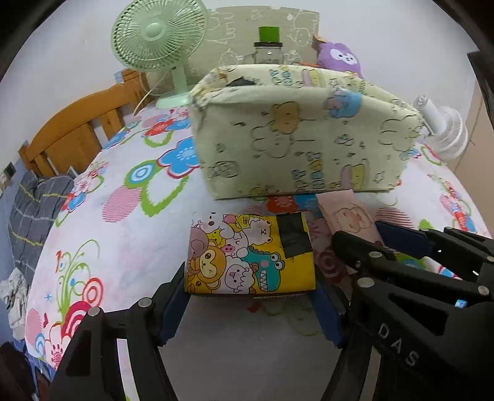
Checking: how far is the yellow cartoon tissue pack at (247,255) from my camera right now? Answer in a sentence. The distance from the camera to the yellow cartoon tissue pack at (247,255) is 10.3 cm.
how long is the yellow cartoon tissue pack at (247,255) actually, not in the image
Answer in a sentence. The physical length of the yellow cartoon tissue pack at (247,255) comes to roughly 7.1 cm.
